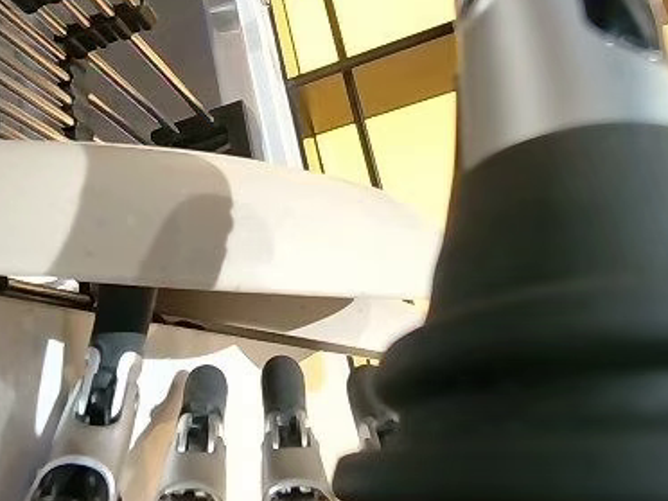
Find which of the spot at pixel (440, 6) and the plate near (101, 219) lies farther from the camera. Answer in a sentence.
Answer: Seen from the camera, of the spot at pixel (440, 6) and the plate near (101, 219) the further one is the spot at pixel (440, 6).
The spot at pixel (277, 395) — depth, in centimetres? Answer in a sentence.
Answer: From the viewpoint of this photo, the spot at pixel (277, 395) is 13.5 cm away.
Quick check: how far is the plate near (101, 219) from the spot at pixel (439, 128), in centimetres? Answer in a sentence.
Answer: A string stretched from the plate near (101, 219) to the spot at pixel (439, 128) would measure 56.4 cm.
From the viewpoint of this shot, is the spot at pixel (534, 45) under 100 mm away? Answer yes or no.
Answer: yes
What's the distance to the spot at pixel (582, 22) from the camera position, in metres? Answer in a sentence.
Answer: The distance between the lens and the spot at pixel (582, 22) is 0.068 m.
